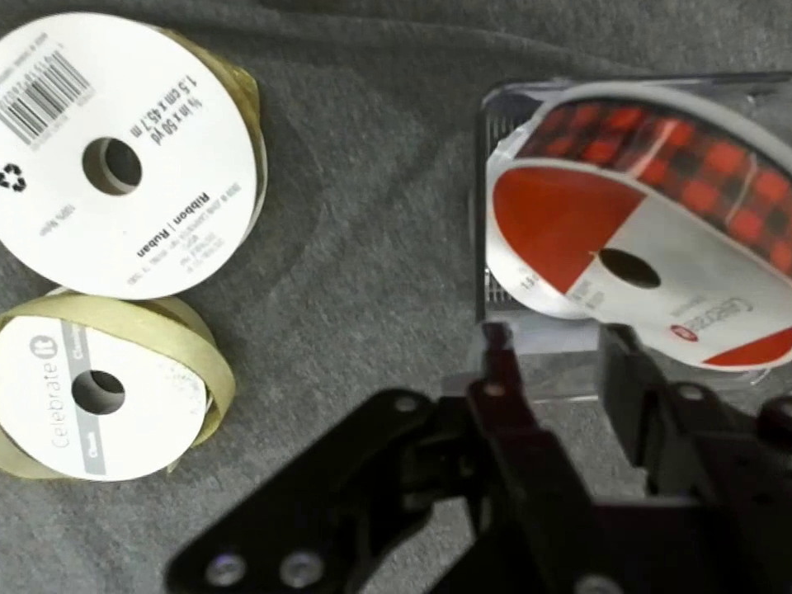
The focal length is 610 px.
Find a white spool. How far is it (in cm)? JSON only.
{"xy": [84, 79], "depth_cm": 18.6}
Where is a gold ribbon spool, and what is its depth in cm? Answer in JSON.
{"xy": [161, 324], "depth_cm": 23.4}
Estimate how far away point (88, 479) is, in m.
0.249
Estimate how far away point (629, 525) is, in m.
0.090
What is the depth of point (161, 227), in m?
0.212
